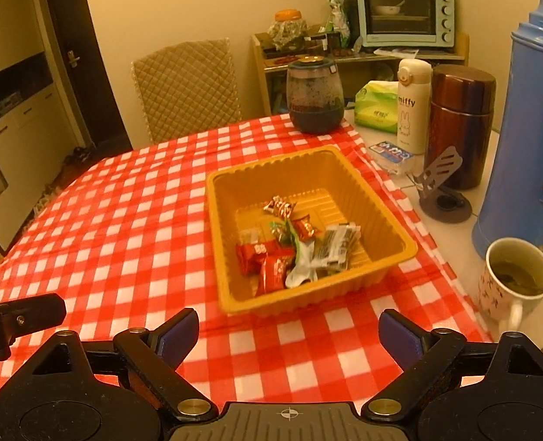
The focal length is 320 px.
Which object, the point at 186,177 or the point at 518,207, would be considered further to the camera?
the point at 186,177

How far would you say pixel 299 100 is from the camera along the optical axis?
2.176 ft

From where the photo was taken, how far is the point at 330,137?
68.2cm

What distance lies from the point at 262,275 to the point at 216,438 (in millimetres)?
329

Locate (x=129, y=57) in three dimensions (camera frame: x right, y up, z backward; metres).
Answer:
(-0.695, 0.793, -1.326)

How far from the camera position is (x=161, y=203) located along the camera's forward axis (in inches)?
23.11

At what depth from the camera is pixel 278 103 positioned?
1.274 m

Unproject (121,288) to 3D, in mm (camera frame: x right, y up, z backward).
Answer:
(-220, -97, -434)

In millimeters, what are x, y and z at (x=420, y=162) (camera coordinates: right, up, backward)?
(282, 114, -565)

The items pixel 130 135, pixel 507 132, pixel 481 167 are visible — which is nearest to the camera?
pixel 507 132

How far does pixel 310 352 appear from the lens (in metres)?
0.318

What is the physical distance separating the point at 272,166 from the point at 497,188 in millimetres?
332

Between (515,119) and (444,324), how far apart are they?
9.49 inches

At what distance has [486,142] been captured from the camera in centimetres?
43.2

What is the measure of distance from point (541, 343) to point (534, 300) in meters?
0.079

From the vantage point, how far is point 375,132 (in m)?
0.682

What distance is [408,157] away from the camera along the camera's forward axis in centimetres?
52.8

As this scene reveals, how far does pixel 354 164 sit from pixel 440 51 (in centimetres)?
103.7

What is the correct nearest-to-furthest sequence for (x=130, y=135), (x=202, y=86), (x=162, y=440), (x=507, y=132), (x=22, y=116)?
(x=162, y=440) < (x=507, y=132) < (x=202, y=86) < (x=130, y=135) < (x=22, y=116)

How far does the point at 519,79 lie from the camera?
0.788 feet

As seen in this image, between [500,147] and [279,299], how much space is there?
314mm

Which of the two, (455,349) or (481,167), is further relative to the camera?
(481,167)

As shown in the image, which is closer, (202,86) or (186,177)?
(186,177)
